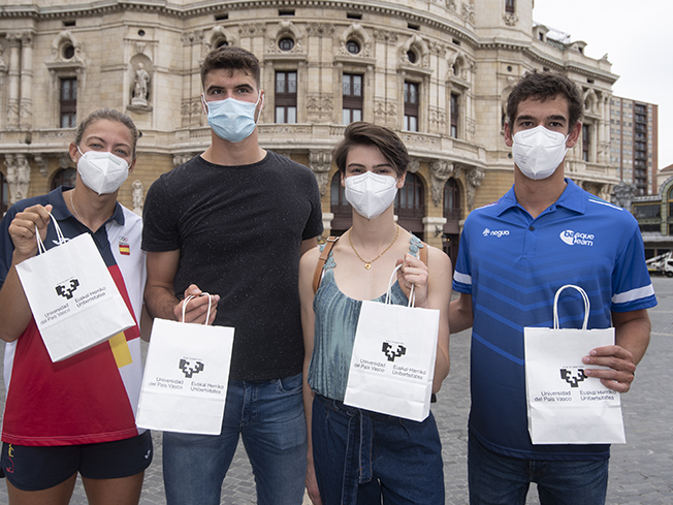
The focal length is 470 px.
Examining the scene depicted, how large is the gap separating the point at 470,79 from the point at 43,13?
86.9 feet

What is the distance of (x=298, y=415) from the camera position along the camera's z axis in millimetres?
2713

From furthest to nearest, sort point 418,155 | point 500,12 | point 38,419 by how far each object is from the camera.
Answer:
point 500,12
point 418,155
point 38,419

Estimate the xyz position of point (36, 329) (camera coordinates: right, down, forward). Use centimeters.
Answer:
(-171, 44, 260)

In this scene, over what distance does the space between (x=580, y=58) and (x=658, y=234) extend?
4050 cm

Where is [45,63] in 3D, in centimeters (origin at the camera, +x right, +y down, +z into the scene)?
(-1726, -1122, 2704)

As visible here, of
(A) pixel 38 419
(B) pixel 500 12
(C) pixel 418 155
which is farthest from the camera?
(B) pixel 500 12

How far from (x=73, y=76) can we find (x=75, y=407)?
30.9 meters

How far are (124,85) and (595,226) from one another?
2834 centimetres

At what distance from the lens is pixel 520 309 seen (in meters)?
2.46

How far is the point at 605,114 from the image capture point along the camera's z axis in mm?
38414

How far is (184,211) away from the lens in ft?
8.72

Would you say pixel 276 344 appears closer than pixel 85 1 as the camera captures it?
Yes

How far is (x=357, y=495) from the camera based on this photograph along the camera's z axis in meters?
2.49

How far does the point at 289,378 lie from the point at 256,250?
2.55 feet

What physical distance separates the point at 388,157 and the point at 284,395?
4.82ft

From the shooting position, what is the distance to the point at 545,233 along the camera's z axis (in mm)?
2527

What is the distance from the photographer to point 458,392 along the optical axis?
8323mm

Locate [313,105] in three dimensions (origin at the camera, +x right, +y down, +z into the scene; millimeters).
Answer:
(-1278, -7962, 25273)

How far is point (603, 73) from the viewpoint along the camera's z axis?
37.8 m

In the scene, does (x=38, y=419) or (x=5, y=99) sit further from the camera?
(x=5, y=99)

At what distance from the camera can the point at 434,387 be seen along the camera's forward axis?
240 centimetres

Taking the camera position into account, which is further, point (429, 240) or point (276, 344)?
point (429, 240)
